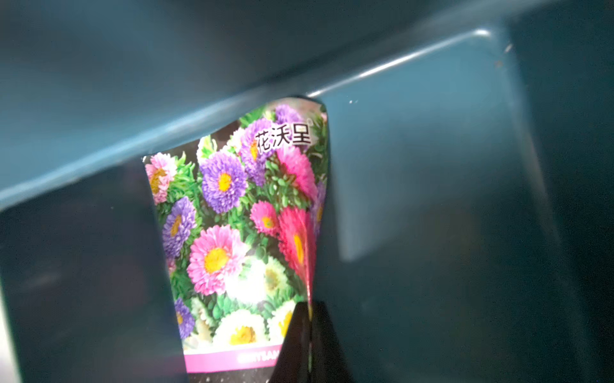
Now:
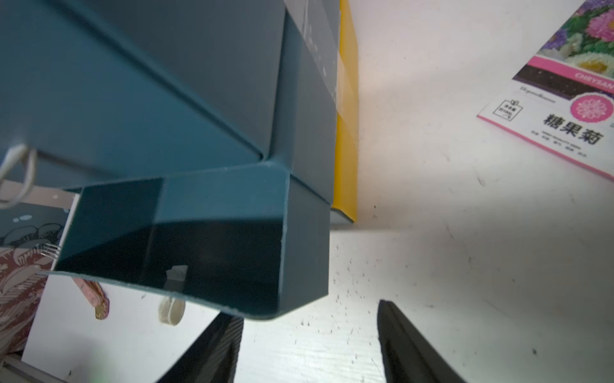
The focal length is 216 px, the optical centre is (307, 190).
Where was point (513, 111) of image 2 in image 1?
out of view
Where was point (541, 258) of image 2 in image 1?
out of view
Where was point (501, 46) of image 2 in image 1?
out of view
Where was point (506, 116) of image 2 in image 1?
out of view
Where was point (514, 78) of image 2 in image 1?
out of view
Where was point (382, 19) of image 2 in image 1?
out of view
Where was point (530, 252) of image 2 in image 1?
out of view
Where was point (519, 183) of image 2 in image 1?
out of view
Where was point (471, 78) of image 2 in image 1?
out of view
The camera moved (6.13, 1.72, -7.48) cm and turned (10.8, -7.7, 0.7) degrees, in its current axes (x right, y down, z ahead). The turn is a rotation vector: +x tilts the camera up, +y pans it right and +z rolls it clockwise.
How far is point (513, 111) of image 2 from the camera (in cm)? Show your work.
Match in image 1: out of view, so can't triangulate
Depth ≈ 18.7 cm
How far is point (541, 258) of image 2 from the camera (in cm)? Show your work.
Match in image 1: out of view, so can't triangulate
Depth ≈ 15.6 cm
